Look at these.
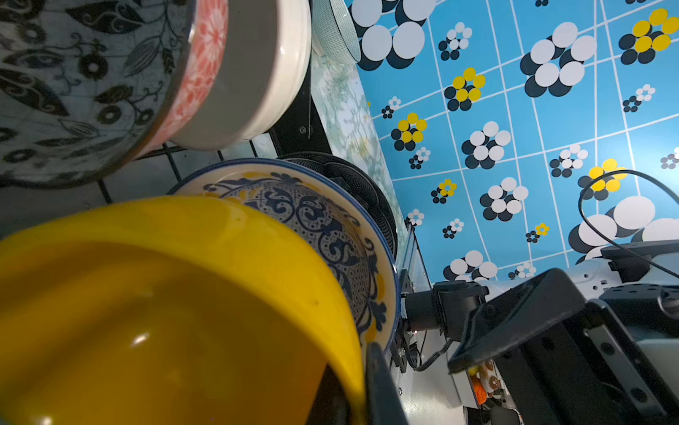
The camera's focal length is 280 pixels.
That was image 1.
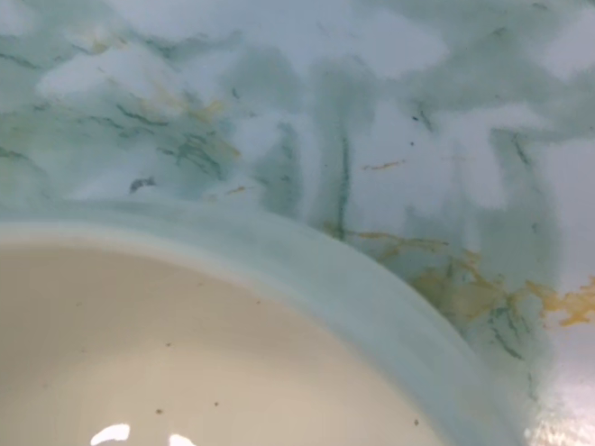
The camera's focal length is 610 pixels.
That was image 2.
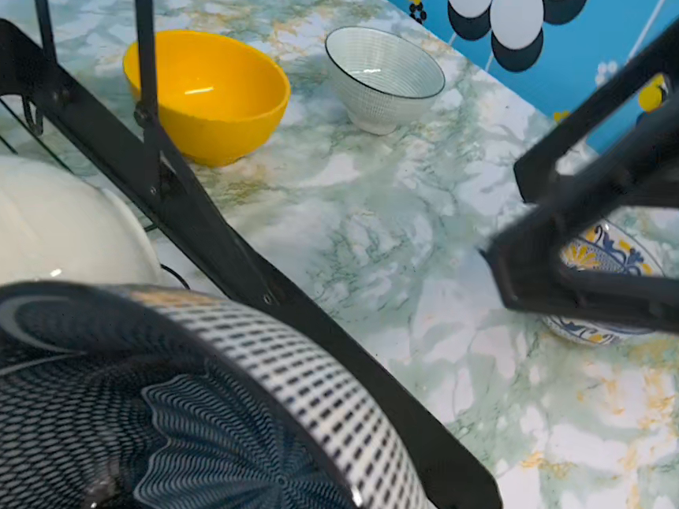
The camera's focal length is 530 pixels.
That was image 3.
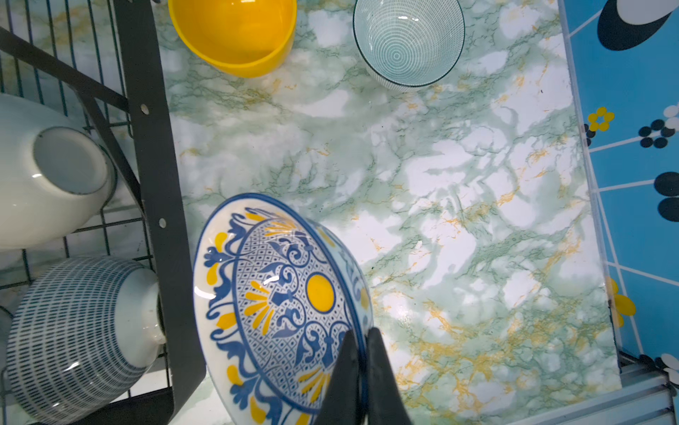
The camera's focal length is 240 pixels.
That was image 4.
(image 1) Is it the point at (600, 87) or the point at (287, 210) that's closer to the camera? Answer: point at (287, 210)
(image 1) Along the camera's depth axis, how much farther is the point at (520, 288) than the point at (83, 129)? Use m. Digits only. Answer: 0.054
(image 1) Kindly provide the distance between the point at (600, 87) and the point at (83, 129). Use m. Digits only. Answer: 0.826
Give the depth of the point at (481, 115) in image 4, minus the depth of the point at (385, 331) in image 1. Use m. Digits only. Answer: 0.167
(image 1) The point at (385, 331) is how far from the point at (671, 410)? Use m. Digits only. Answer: 0.140
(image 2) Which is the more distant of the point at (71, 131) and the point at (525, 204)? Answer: point at (71, 131)
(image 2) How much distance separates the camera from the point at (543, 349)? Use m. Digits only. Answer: 0.121
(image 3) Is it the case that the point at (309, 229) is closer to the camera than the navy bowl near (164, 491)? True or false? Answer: False
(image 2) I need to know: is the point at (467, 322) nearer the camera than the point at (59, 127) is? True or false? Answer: True
